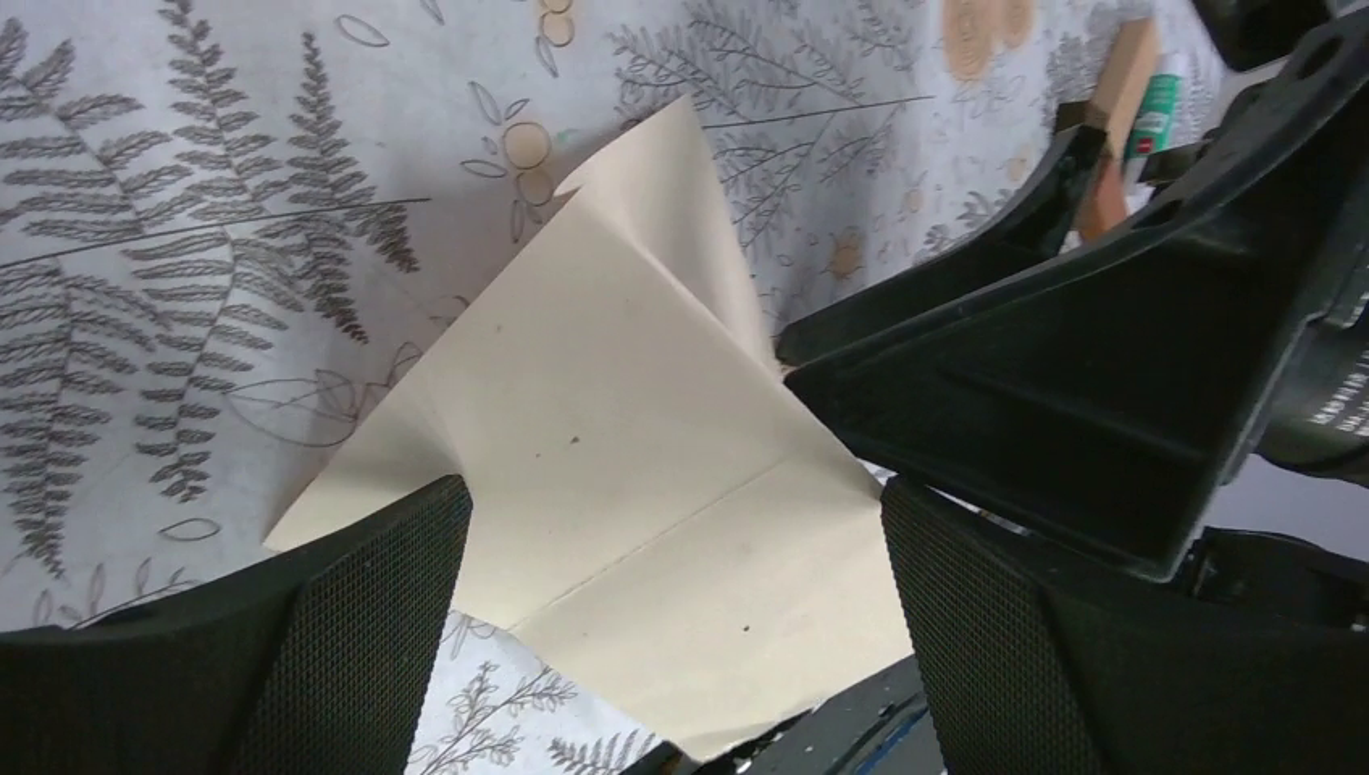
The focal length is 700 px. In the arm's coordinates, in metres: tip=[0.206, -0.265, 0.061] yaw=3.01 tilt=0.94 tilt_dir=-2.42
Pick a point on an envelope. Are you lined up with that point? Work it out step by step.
Envelope: pixel (677, 561)
Going straight down, the gripper lands at: (677, 482)
Gap right in the image ≈ 0.004 m
Gap up in the image ≈ -0.021 m
Image right, in the arm's axes = (cos(yaw), sin(yaw)) = (cos(3.01), sin(3.01)) = (-0.991, 0.131)
Image up, in the arm's axes = (-sin(yaw), cos(yaw)) = (-0.131, -0.991)
Move = gap right × image right + gap up × image up = 0.004 × (-0.991, 0.131) + (-0.021) × (-0.131, -0.991) = (-0.001, 0.021) m
Goal = tip + move = (0.206, -0.265) + (-0.001, 0.021) = (0.205, -0.244) m
Length of the move = √((-0.001)² + 0.021²) = 0.021 m
Lined up (within 0.02 m)? 0.021 ≥ 0.02, so no
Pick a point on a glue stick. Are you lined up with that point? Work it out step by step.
Glue stick: pixel (1143, 136)
Going straight down, the gripper lands at: (677, 482)
Gap right in the image ≈ 0.398 m
Gap up in the image ≈ 0.112 m
Image right, in the arm's axes = (cos(yaw), sin(yaw)) = (cos(3.01), sin(3.01)) = (-0.991, 0.131)
Image up, in the arm's axes = (-sin(yaw), cos(yaw)) = (-0.131, -0.991)
Move = gap right × image right + gap up × image up = 0.398 × (-0.991, 0.131) + 0.112 × (-0.131, -0.991) = (-0.409, -0.059) m
Goal = tip + move = (0.206, -0.265) + (-0.409, -0.059) = (-0.203, -0.324) m
Length of the move = √((-0.409)² + (-0.059)²) = 0.413 m
Lined up (within 0.02 m)? 0.413 ≥ 0.02, so no
